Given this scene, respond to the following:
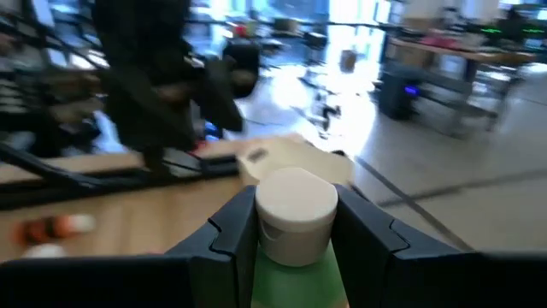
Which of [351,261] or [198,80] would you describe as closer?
[351,261]

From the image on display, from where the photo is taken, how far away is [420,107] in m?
3.301

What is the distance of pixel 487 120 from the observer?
3.040m

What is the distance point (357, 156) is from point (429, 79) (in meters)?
1.371

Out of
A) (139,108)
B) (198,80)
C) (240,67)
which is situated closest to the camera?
(139,108)

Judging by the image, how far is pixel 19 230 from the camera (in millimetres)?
424

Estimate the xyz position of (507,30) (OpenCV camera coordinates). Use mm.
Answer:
(2283, -1172, 2665)

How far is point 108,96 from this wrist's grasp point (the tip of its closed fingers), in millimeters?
164

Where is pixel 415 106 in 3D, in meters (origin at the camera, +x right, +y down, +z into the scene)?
(1.714, -0.534, 3.293)

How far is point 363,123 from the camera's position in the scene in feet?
10.522

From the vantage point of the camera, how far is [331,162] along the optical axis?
54.7 centimetres

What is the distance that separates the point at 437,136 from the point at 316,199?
3303mm

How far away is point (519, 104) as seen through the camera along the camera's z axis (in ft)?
12.304

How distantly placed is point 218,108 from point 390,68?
3591 millimetres

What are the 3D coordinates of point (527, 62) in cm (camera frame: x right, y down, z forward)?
(243.7, -84.9, 261.8)

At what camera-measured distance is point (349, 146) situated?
2658 millimetres

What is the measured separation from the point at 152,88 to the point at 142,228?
1.140ft

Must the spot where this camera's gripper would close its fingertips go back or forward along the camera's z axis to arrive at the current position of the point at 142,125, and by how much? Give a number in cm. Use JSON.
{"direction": "forward", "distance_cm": 10.3}

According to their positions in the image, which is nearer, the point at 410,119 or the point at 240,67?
the point at 240,67

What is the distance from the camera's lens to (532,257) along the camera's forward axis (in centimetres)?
3.5

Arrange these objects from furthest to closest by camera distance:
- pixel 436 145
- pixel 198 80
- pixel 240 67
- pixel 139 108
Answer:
pixel 436 145
pixel 240 67
pixel 198 80
pixel 139 108

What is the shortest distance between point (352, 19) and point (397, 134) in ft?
8.432

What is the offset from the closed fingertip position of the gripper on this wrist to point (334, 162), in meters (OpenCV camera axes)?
(0.111, 0.004, 0.431)

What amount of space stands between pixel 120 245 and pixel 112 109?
32.0 cm

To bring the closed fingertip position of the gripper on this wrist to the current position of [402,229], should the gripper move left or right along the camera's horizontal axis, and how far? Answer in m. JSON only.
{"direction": "right", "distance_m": 0.022}

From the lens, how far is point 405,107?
10.592 ft

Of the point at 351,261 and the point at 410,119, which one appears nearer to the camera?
the point at 351,261
